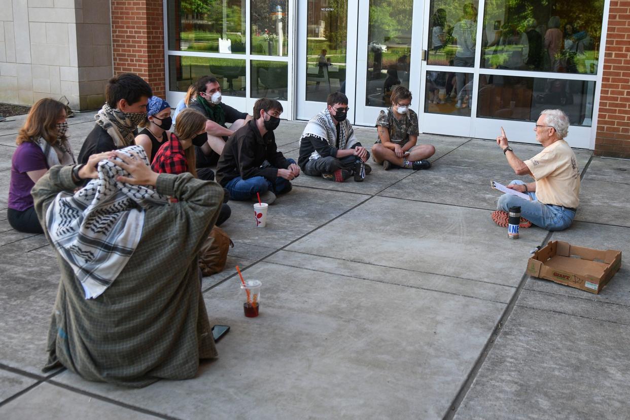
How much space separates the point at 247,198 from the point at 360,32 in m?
5.27

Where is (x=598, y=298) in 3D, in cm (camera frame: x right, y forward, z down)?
(203, 488, 63)

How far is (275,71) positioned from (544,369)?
9441mm

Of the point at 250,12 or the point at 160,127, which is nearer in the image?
the point at 160,127

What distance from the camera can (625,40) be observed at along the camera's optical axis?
9.37 metres

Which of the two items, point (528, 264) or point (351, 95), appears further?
point (351, 95)

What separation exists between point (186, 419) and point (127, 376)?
0.47 m

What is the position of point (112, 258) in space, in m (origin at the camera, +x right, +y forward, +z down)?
(-1.00, 3.37, 0.24)

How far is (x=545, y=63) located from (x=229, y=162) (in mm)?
5514

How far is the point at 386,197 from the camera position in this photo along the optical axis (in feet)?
24.9

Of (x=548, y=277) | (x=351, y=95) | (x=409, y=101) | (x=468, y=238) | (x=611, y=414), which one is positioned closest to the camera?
(x=611, y=414)

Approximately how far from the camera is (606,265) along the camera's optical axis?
5.32 metres

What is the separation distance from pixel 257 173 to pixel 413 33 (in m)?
5.07

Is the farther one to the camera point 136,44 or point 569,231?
point 136,44

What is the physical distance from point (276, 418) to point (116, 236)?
119cm

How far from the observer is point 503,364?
387 centimetres

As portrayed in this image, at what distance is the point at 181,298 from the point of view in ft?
11.8

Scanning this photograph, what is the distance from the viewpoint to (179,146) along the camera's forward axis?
540cm

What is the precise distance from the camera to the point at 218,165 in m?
7.30

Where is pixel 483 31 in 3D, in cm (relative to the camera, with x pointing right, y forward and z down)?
(259, 1044, -274)

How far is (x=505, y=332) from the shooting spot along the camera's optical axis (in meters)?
4.29

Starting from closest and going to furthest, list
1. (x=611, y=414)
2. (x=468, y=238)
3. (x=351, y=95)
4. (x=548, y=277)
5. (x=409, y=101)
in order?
(x=611, y=414) → (x=548, y=277) → (x=468, y=238) → (x=409, y=101) → (x=351, y=95)

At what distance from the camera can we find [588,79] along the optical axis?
9938 mm
